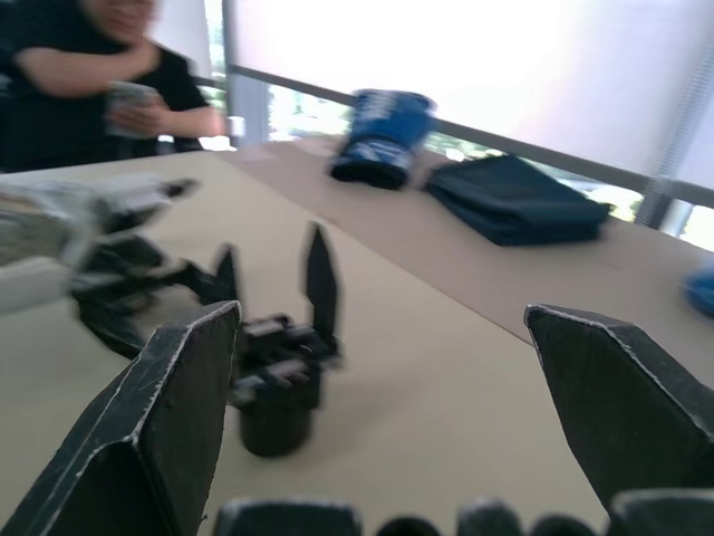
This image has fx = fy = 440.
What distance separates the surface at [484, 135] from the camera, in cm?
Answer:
Around 95.0 cm
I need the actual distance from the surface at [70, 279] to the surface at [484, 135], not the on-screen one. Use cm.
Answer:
Around 85.3 cm
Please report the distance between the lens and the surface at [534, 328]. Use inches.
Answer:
Around 4.0 in
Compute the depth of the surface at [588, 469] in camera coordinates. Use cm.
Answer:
Around 8.1 cm
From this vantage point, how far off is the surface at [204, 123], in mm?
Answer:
Around 1149 mm
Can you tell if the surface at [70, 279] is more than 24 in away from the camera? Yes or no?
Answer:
No
